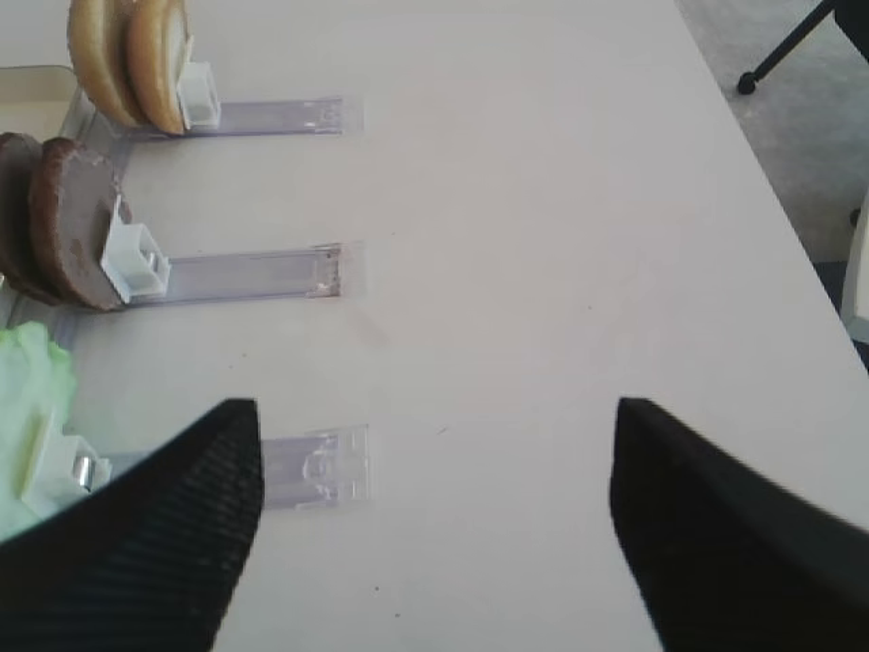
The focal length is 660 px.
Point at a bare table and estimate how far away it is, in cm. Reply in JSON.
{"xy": [543, 204], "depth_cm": 40.1}
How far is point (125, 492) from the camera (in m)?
0.08
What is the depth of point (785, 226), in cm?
39.8
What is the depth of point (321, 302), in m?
0.35
